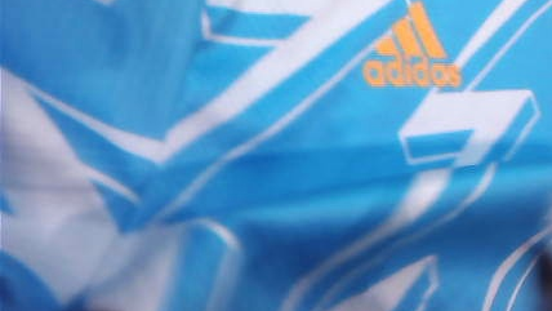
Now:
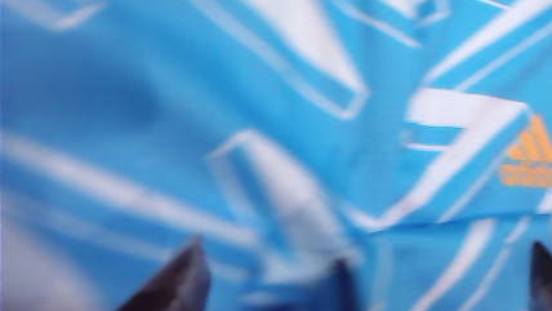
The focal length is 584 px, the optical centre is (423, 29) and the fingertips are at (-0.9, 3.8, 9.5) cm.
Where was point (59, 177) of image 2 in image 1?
out of view
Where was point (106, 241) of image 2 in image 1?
out of view
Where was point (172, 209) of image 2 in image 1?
out of view
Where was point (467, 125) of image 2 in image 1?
[314, 13]
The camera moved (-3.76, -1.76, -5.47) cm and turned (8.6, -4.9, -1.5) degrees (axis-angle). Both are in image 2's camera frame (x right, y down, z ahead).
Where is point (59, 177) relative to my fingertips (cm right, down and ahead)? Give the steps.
Match in image 1: out of view, so can't triangulate
Depth by eye ≈ 14.1 cm
Right of the camera = (x - centre x) × depth / focal length = (59 - 423) × 14.1 / 584 = -8.8 cm
Down from the camera = (y - centre y) × depth / focal length = (177 - 29) × 14.1 / 584 = 3.6 cm
From the fingertips = (right, down, depth) - fingertips = (-8.8, 3.6, 14.1) - (-0.9, 3.8, 9.5) = (-7.9, -0.2, 4.6) cm
If I closed now, would that point be between the fingertips? no
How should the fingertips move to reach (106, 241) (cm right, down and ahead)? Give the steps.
Match in image 1: out of view, so can't triangulate
Depth by eye ≈ 14.4 cm
Right of the camera = (x - centre x) × depth / focal length = (106 - 423) × 14.4 / 584 = -7.8 cm
Down from the camera = (y - centre y) × depth / focal length = (241 - 29) × 14.4 / 584 = 5.2 cm
From the fingertips = (right, down, depth) - fingertips = (-7.8, 5.2, 14.4) - (-0.9, 3.8, 9.5) = (-6.9, 1.4, 4.9) cm
If I closed now, would that point be between the fingertips? no
